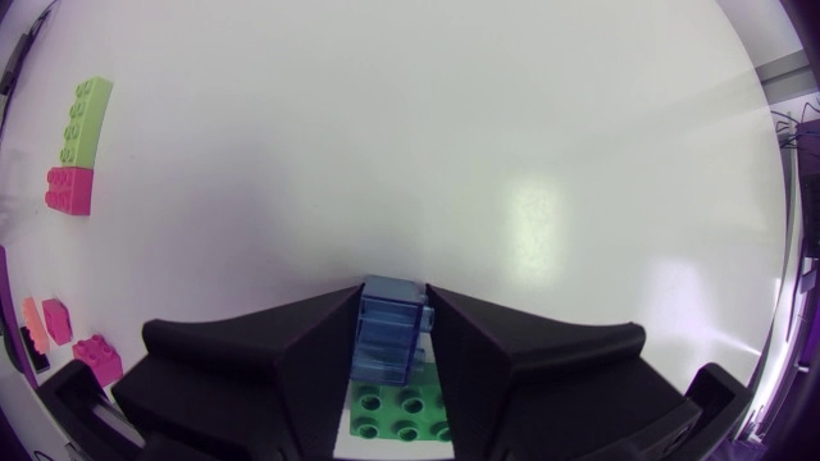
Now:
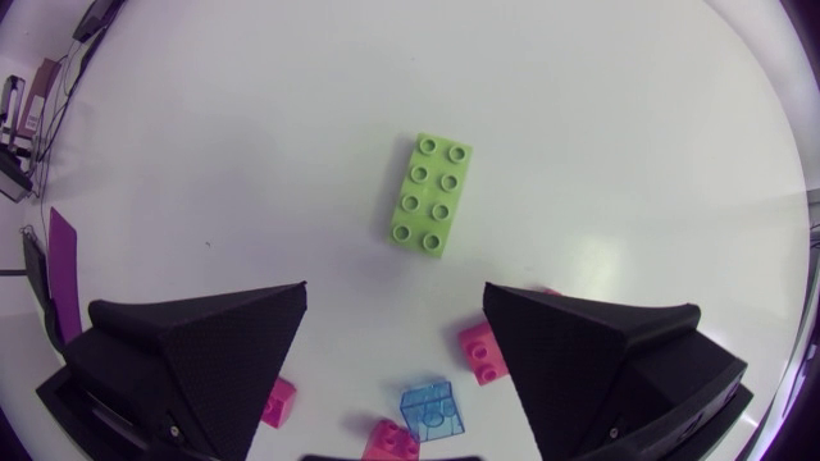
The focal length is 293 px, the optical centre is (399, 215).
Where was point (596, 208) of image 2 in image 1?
[190, 70]
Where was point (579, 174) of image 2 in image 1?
[179, 48]
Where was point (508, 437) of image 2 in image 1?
hidden
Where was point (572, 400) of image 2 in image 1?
on the gripper
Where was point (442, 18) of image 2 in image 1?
out of view
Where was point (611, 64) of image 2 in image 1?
out of view
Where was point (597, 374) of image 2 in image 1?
on the gripper
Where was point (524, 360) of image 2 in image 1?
on the gripper
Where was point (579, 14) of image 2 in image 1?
out of view
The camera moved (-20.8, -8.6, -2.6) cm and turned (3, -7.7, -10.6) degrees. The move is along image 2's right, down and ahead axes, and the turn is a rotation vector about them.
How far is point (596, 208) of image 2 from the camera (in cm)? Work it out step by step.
In image 1: (190, 70)
Lens distortion: too large to triangulate
Depth ≈ 15.7 cm
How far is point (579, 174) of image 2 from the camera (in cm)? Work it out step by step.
In image 1: (179, 48)
Lens distortion: too large to triangulate
Depth ≈ 16.0 cm
